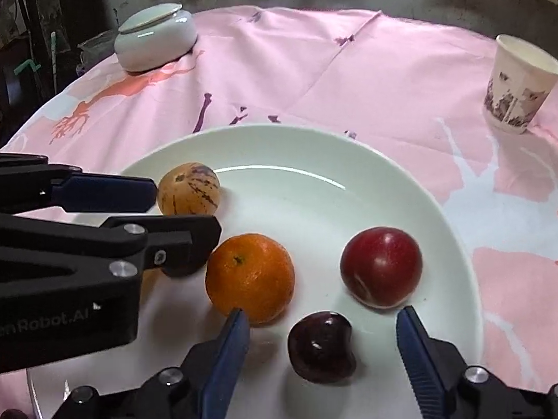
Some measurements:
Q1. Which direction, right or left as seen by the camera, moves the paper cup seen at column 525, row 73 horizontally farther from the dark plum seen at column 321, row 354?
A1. Right

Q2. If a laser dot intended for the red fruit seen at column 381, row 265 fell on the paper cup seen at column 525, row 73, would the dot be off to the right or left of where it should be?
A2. Right

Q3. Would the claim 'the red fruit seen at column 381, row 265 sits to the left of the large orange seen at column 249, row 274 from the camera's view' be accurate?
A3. No

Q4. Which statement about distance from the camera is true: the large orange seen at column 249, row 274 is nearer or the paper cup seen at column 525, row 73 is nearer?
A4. The large orange is nearer

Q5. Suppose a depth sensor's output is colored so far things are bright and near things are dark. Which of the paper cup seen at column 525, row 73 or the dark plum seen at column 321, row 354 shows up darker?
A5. The dark plum

